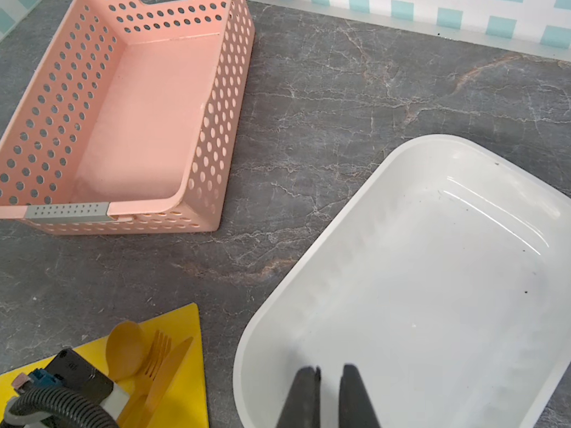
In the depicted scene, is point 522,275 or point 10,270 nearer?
point 522,275

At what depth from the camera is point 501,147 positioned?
324 millimetres

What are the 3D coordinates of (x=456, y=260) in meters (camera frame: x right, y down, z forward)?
(0.144, 0.035, 0.297)

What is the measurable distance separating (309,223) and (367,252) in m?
0.06

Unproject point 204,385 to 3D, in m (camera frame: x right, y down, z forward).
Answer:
(-0.064, 0.130, 0.323)

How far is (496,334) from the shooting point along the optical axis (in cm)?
27.1

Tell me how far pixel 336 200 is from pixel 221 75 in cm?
16.3

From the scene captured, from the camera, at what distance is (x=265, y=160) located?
39.3 cm

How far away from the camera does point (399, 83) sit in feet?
1.26

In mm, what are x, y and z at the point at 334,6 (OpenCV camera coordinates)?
(70, -271, 487)

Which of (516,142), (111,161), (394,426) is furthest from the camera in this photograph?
(111,161)

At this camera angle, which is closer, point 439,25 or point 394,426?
point 394,426

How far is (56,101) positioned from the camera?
1.425 ft

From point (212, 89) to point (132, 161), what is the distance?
15.2 centimetres

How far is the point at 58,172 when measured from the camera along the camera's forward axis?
0.44 metres

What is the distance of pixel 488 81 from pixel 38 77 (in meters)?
0.48

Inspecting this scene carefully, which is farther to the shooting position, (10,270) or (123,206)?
(10,270)

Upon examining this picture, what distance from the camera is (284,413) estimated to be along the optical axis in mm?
81

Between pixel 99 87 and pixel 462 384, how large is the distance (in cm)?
50.2

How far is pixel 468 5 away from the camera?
1.272ft

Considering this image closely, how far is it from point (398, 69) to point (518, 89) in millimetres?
125

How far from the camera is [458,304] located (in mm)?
285

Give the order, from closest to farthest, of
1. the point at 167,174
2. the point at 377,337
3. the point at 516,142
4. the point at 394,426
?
1. the point at 394,426
2. the point at 377,337
3. the point at 516,142
4. the point at 167,174
